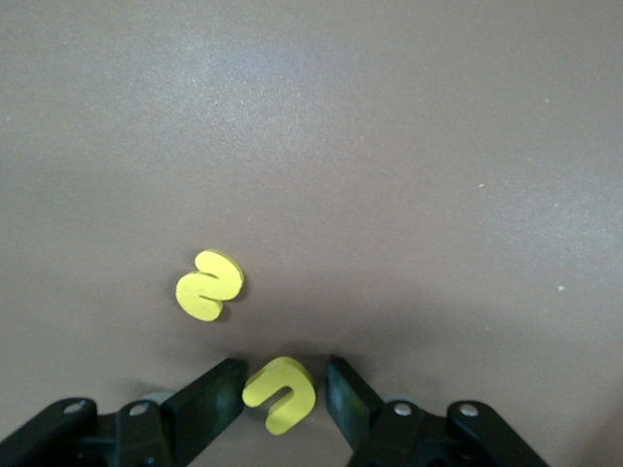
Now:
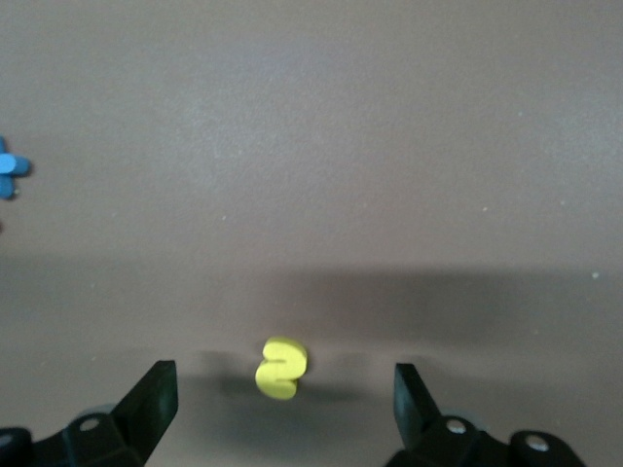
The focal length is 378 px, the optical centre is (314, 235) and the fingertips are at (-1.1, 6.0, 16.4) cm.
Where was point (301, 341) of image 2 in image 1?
[241, 264]
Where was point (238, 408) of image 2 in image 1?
[148, 313]
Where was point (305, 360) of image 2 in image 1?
[240, 283]
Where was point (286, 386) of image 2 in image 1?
[209, 306]
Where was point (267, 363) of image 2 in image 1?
[196, 273]
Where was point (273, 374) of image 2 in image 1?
[198, 287]
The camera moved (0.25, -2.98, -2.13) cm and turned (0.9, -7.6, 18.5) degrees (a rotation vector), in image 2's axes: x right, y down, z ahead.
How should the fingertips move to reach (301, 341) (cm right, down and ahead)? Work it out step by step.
Same point in image 1: (241, 264)
Lens distortion: small
Without the rotation = (241, 264) rotated by (-0.9, 7.6, -18.5) degrees = (305, 283)
Parallax in y = 283 - 341 = -58 px
Pixels from centre = 283 - 235 = 48 px
Depth = (focal length * move down - pixels from centre * move ahead) / parallax = (378 * (-2.98) - 48 * (-2.13)) / (-58) = (-1126.44 - (-102.24)) / (-58) = -1024.2 / (-58) = 17.7 cm
Right of the camera = (x - centre x) * depth / focal length = (301 - 314) * 17.7 / 378 = -0.6 cm
Down from the camera = (y - centre y) * depth / focal length = (341 - 235) * 17.7 / 378 = 5.0 cm
From the fingertips = (right, down, depth) - fingertips = (-0.6, 5.0, 17.7) - (-1.1, 6.0, 16.4) = (0.5, -1.0, 1.3) cm
Between the fingers? no
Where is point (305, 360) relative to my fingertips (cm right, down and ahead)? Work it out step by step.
Same point in image 1: (240, 283)
Lens distortion: small
Without the rotation = (240, 283) rotated by (-0.9, 7.6, -18.5) degrees = (310, 301)
Parallax in y = 301 - 360 = -59 px
Pixels from centre = 301 - 235 = 66 px
Depth = (focal length * move down - pixels from centre * move ahead) / parallax = (378 * (-2.98) - 66 * (-2.13)) / (-59) = (-1126.44 - (-140.58)) / (-59) = -985.86 / (-59) = 16.7 cm
Right of the camera = (x - centre x) * depth / focal length = (305 - 314) * 16.7 / 378 = -0.4 cm
Down from the camera = (y - centre y) * depth / focal length = (360 - 235) * 16.7 / 378 = 5.5 cm
From the fingertips = (right, down, depth) - fingertips = (-0.4, 5.5, 16.7) - (-1.1, 6.0, 16.4) = (0.7, -0.5, 0.3) cm
Between the fingers? yes
